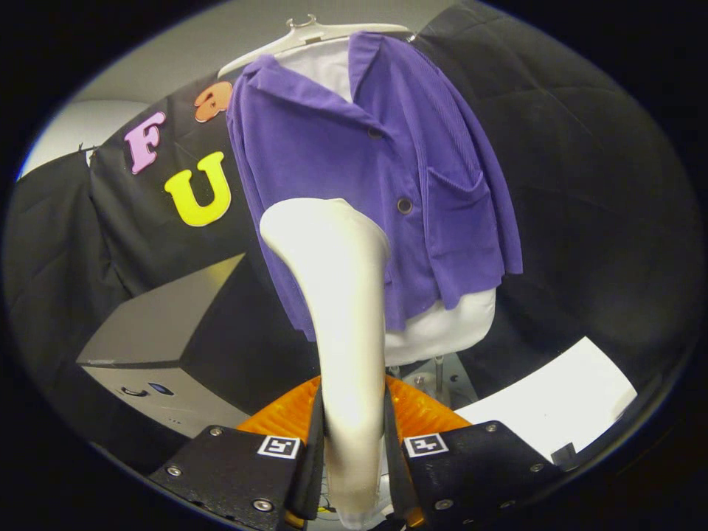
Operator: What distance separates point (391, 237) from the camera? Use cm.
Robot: 34 cm or so.
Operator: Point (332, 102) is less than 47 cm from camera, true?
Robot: Yes.
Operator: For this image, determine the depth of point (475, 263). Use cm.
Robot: Roughly 36 cm.
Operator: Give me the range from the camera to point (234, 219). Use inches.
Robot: It's about 35 in away.
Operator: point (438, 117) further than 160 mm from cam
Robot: Yes.
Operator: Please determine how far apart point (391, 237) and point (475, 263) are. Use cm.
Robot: roughly 15 cm
